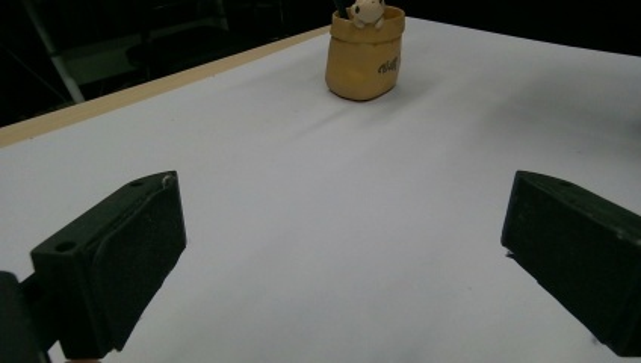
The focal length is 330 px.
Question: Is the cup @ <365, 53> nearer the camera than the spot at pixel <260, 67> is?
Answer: Yes.

